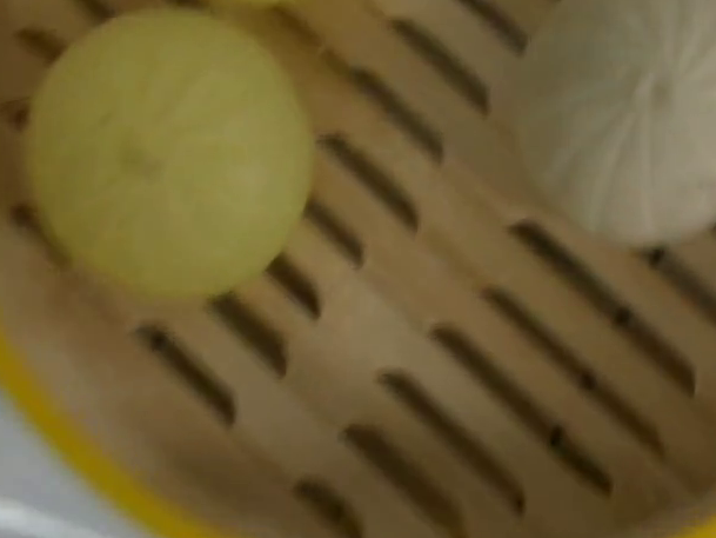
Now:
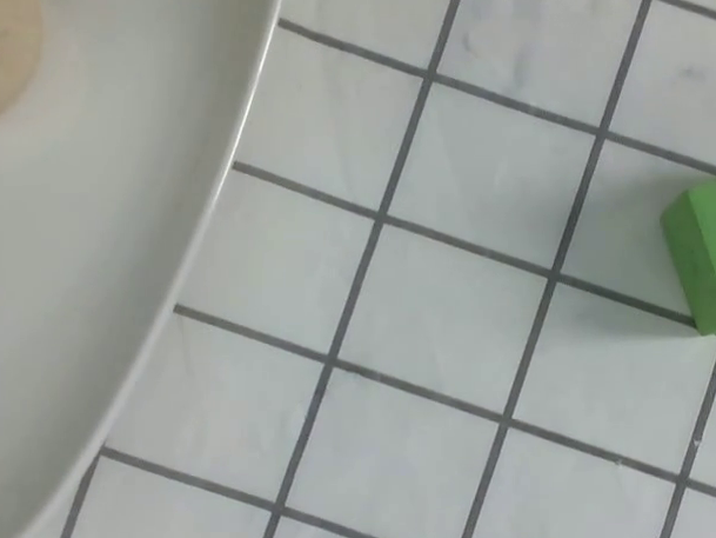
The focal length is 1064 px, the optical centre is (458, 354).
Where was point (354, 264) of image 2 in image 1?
out of view
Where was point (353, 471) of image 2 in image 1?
out of view
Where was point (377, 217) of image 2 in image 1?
out of view
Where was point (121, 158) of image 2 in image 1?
out of view
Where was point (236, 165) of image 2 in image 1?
out of view
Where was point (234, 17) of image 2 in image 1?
out of view
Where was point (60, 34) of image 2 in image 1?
out of view
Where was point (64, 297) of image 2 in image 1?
out of view
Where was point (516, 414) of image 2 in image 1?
out of view
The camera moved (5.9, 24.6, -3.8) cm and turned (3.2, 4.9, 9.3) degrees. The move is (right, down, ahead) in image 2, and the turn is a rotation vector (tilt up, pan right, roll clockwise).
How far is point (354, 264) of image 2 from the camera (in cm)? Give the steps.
Same point in image 1: out of view, so can't triangulate
Depth by eye: about 28.4 cm
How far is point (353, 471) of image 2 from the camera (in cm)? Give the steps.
Same point in image 1: out of view, so can't triangulate
Depth by eye: about 27.9 cm
